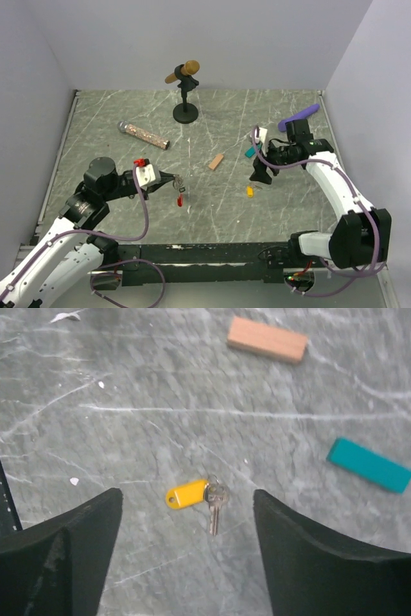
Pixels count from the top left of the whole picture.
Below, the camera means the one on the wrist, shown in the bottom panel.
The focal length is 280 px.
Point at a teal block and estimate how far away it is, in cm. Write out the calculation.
Position in the image: (370, 465)
Edge pixels: (332, 447), (408, 484)
Span in the image = sqrt((408 - 332)^2 + (484 - 447)^2) = 85 px
Actual span: about 7.9 cm
Distance from the camera = focal length * actual span / span in the image = 280 * 7.9 / 85 = 26.0 cm
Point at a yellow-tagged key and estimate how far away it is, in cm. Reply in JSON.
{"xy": [199, 497], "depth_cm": 28.4}
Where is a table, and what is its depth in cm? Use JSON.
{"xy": [79, 405], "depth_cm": 29.7}
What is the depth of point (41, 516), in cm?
29.9
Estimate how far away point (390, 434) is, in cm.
27.6
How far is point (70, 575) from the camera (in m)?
0.091
